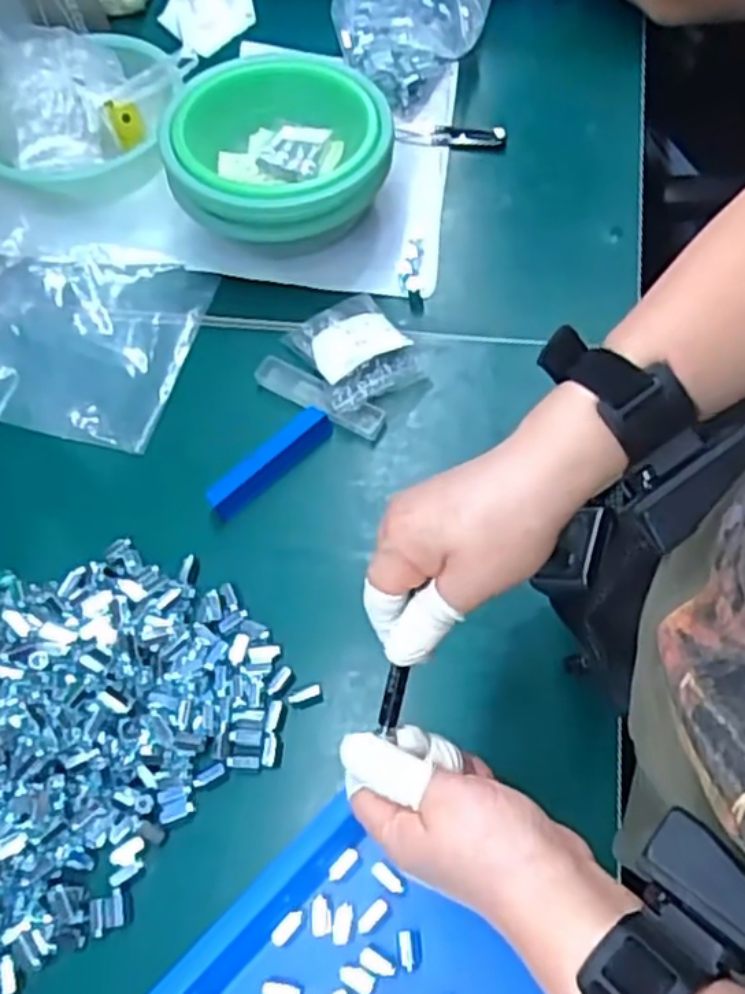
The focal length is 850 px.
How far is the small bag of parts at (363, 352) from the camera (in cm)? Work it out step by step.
Endpoints: (327, 308), (386, 394)
True span ~ 8.5 cm
Span in the image = sqrt((386 - 327)**2 + (394 - 308)**2) = 104 px
Depth = focal length * true span / span in the image = 850 * 8.5 / 104 = 69.5 cm
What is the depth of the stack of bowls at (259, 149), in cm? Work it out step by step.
Endpoints: (160, 144), (394, 144)
True span ~ 20.2 cm
Span in the image = 394 - 160 = 234 px
Depth = focal length * true span / span in the image = 850 * 20.2 / 234 = 73.4 cm
